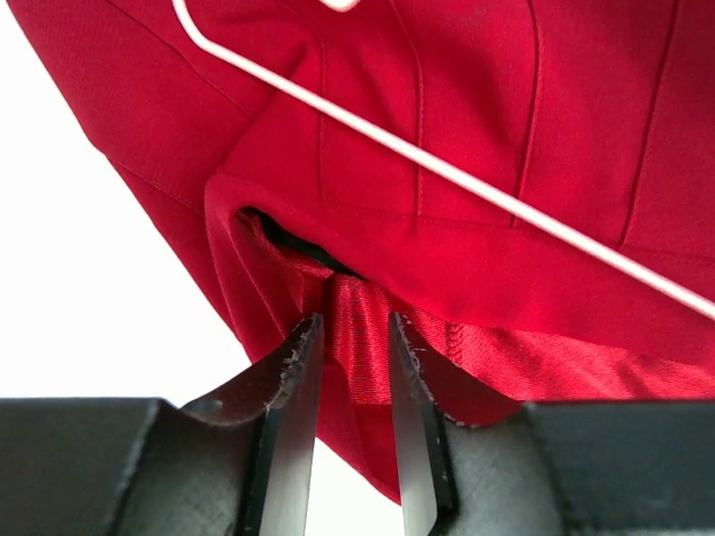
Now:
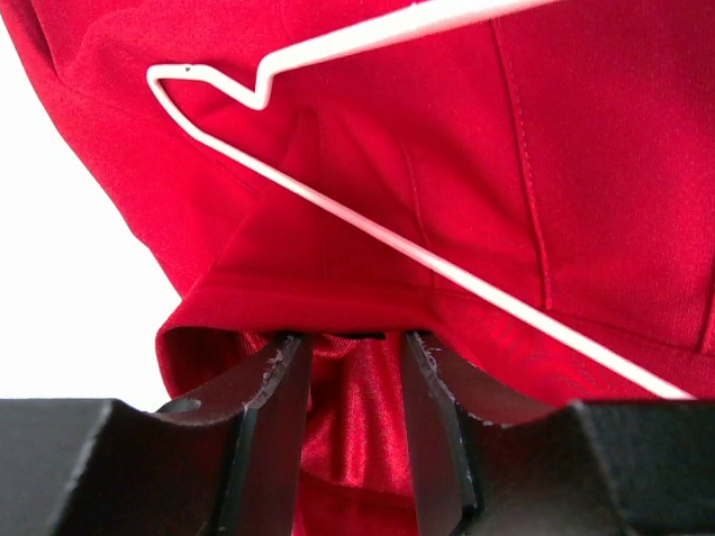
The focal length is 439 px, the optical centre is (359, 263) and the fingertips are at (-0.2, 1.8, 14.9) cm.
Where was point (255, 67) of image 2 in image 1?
out of view
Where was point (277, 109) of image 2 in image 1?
[294, 23]
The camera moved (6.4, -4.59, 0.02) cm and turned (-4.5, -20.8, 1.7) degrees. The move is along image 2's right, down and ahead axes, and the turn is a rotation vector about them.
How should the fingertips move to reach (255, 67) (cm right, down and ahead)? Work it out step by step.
Same point in image 1: out of view, so can't triangulate
Depth by eye ≈ 14.3 cm
Right of the camera = (x - centre x) × depth / focal length = (255 - 359) × 14.3 / 439 = -3.4 cm
Down from the camera = (y - centre y) × depth / focal length = (67 - 263) × 14.3 / 439 = -6.4 cm
From the fingertips = (right, down, depth) - fingertips = (-3.4, -6.4, 14.3) - (-0.2, 1.8, 14.9) = (-3.2, -8.2, -0.6) cm
Between the fingers? no
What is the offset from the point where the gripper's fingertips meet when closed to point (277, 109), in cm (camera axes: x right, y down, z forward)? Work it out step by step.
Same point in image 1: (294, 23)
Lens distortion: small
Corrected for the turn = (294, 23) rotated by (4.5, 20.8, -1.7) degrees = (448, -27)
Disparity in x = 448 - 277 = 171 px
Pixels from centre = 448 - 359 = 89 px
Depth = (focal length × move right - pixels from centre × move ahead) / disparity = (439 × 6.4 - 89 × 0.02) / 171 = (2809.6 - 1.78) / 171 = 2807.82 / 171 = 16.4 cm
Right of the camera = (x - centre x) × depth / focal length = (277 - 359) × 16.4 / 439 = -3.1 cm
Down from the camera = (y - centre y) × depth / focal length = (109 - 263) × 16.4 / 439 = -5.8 cm
From the fingertips = (right, down, depth) - fingertips = (-3.1, -5.8, 16.4) - (-0.2, 1.8, 14.9) = (-2.9, -7.6, 1.5) cm
Between the fingers? no
